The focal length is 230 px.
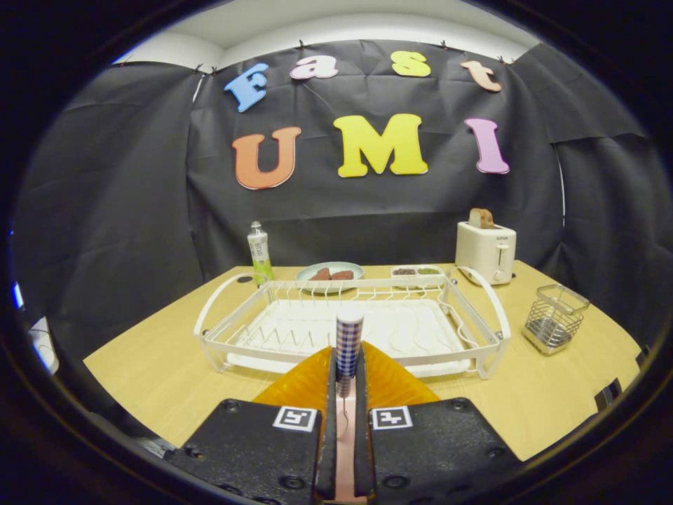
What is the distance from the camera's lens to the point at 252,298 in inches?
15.91

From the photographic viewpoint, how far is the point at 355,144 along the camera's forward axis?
2.568 ft

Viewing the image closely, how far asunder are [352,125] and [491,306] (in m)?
0.850

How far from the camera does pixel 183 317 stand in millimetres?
456

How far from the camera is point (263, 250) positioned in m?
0.630

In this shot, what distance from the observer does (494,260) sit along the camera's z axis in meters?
0.477

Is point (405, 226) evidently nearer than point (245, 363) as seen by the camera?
No

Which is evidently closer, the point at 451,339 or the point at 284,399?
the point at 284,399

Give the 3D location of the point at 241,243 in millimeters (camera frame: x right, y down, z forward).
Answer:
(-411, -49, 918)

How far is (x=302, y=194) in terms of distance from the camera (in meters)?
0.848

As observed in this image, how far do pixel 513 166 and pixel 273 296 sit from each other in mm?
1083

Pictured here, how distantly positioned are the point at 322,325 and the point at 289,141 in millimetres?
803

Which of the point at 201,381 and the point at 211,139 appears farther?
the point at 211,139

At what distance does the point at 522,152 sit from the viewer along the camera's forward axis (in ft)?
2.117

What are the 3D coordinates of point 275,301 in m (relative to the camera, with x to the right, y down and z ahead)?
(-0.144, 0.129, 0.504)

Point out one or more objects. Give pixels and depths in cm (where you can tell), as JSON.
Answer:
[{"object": "spoon", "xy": [348, 344], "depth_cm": 10.9}, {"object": "table", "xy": [167, 379]}, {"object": "wire basket", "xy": [554, 317]}, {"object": "pale dish", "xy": [329, 273]}, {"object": "clear bottle", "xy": [259, 252]}, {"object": "cream toaster", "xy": [486, 249], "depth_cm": 48.3}]

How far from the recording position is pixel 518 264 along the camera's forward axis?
62.9cm

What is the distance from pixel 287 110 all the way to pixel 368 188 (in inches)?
21.46
